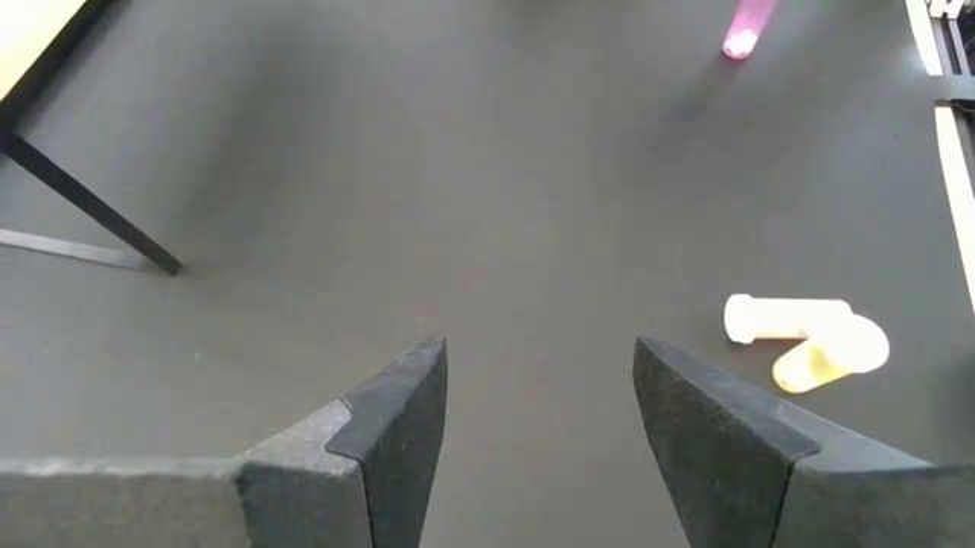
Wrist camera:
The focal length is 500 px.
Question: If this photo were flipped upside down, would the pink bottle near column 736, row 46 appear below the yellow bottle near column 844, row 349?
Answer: Yes.

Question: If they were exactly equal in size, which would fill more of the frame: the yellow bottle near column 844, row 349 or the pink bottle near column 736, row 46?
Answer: The yellow bottle.

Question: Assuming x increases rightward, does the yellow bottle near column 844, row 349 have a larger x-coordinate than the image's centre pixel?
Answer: Yes.

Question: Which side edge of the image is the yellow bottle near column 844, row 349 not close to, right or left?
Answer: Left.

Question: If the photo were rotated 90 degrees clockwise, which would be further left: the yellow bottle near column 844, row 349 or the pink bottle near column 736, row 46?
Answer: The yellow bottle.

